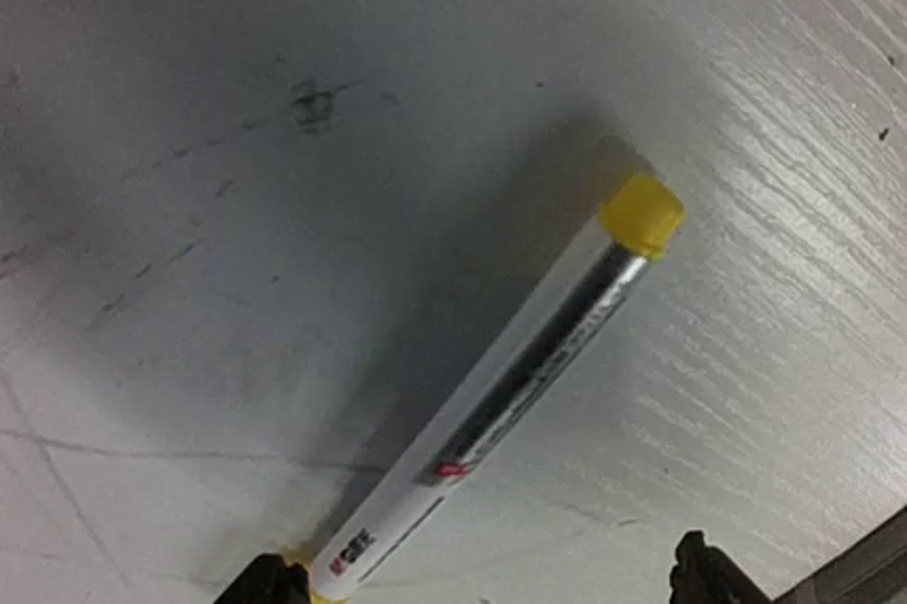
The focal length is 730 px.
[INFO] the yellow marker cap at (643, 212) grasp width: 0.4 in
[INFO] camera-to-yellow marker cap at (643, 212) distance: 3.8 in
